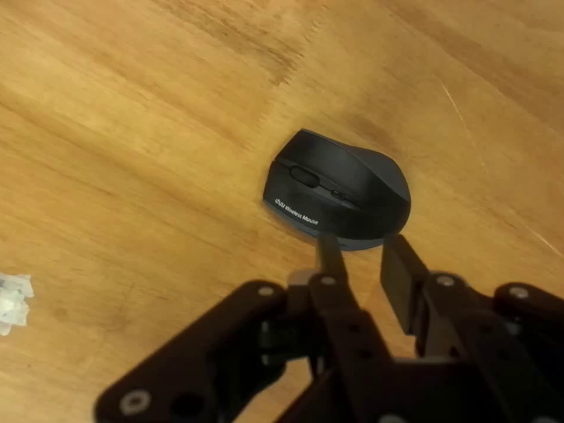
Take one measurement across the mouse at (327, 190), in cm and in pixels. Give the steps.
Physical span ≈ 9.8 cm
Edge pixels: (268, 172), (408, 216)
Span in the image = √((408 − 268)² + (216 − 172)²) = 147 px
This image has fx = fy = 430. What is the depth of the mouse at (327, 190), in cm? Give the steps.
Depth = focal length × physical span / span in the image = 430 × 9.8 / 147 = 28.7 cm
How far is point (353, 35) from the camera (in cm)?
27.7
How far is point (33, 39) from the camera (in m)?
0.24
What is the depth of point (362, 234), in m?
0.28
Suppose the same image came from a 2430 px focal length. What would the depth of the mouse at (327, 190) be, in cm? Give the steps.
Depth = focal length × physical span / span in the image = 2430 × 9.8 / 147 = 162.0 cm
